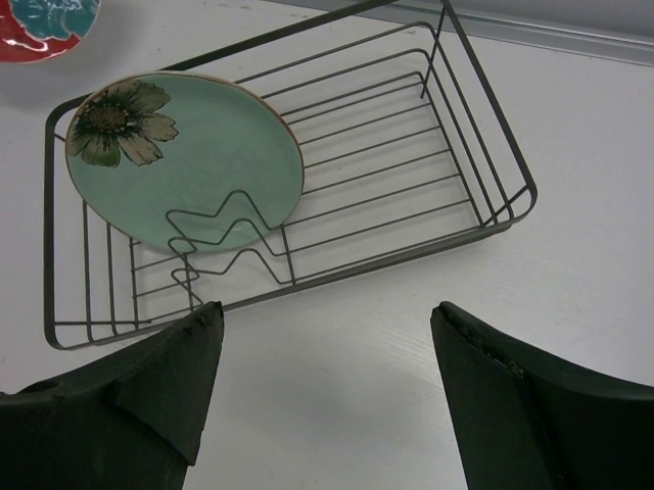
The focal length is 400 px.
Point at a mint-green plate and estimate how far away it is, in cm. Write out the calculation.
Position in the image: (161, 142)
Edge pixels: (66, 157), (302, 164)
Size in pixels = √((302 - 66)² + (164 - 157)²) = 236 px
Actual size ≈ 18.9 cm
Distance from the camera = focal length × actual size / size in pixels = 400 × 18.9 / 236 = 32.0 cm
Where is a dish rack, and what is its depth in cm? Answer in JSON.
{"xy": [414, 174], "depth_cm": 42.6}
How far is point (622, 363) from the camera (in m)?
0.34
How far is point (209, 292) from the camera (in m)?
0.42
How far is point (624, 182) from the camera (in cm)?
39.2
